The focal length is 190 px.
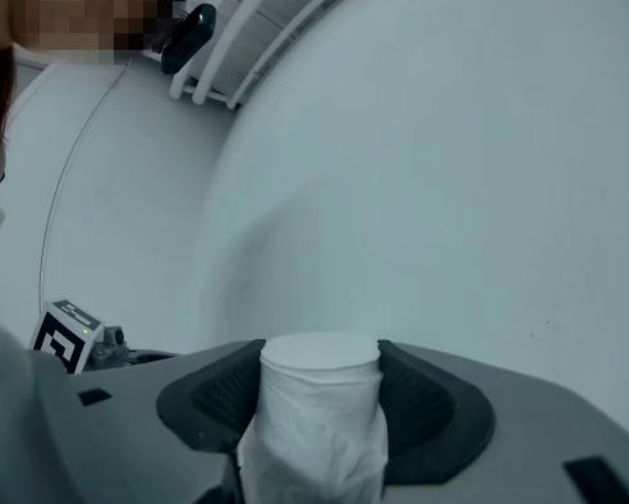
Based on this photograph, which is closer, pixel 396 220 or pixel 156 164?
pixel 396 220

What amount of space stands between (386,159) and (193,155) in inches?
52.32

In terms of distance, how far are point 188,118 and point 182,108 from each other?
0.343ft

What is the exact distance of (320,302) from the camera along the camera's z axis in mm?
170

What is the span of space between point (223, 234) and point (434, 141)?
47.6 centimetres

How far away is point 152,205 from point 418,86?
1.21 meters

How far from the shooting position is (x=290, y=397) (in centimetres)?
6.9

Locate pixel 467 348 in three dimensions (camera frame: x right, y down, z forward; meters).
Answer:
(0.079, 0.051, 0.079)

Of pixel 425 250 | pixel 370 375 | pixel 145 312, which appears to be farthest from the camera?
pixel 145 312

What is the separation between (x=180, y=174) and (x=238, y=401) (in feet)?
4.25

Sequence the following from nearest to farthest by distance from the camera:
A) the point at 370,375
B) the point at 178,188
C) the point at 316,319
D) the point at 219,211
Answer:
the point at 370,375 < the point at 316,319 < the point at 219,211 < the point at 178,188

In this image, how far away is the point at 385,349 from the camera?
78mm

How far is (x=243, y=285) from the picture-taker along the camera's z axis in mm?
300

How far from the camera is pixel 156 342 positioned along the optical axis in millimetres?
753

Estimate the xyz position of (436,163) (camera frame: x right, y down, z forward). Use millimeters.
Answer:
(84, -61, 113)

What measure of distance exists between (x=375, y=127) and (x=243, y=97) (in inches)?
56.26

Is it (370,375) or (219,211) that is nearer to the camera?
(370,375)

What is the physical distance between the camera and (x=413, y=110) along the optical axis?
5.21 inches

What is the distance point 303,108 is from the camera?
304mm

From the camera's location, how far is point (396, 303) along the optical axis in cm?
11.6

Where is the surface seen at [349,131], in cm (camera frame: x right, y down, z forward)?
(3.9, -13.4, 19.1)

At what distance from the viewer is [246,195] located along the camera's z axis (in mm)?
399

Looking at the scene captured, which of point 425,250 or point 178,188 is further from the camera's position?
point 178,188
